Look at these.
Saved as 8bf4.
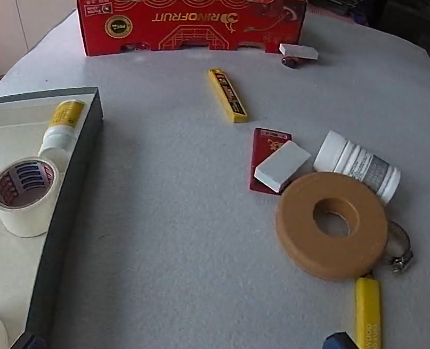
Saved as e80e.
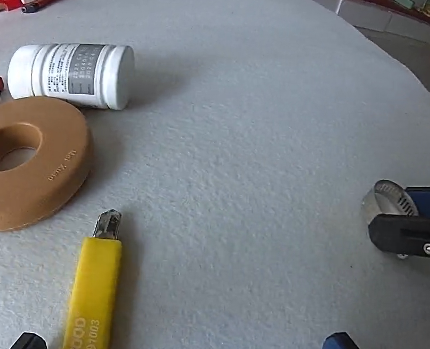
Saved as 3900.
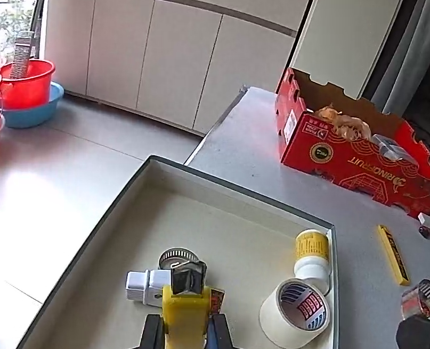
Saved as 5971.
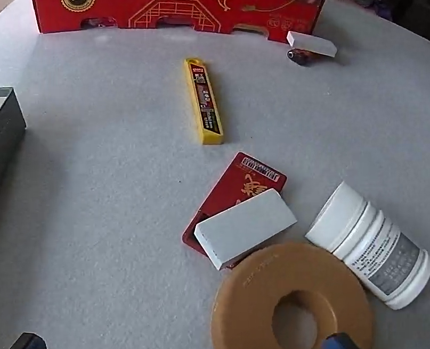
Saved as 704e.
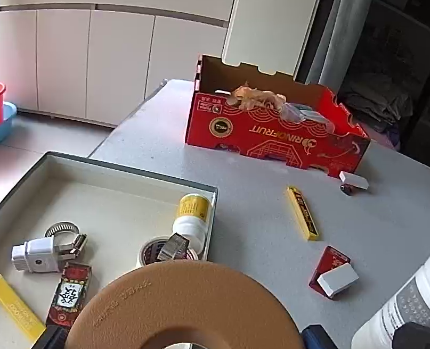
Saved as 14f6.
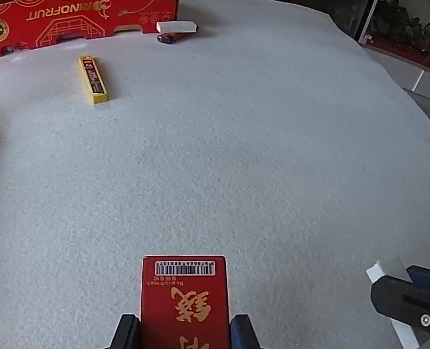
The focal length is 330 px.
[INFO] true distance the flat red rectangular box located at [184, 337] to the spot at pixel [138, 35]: 41 centimetres.
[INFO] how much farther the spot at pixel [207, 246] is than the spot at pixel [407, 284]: 7 centimetres.
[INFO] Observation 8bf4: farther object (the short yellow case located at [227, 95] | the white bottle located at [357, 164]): The short yellow case.
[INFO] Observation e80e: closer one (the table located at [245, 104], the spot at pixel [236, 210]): The spot at pixel [236, 210].
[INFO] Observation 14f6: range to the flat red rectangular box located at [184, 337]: 11 centimetres.
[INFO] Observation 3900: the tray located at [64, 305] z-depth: 20 centimetres.
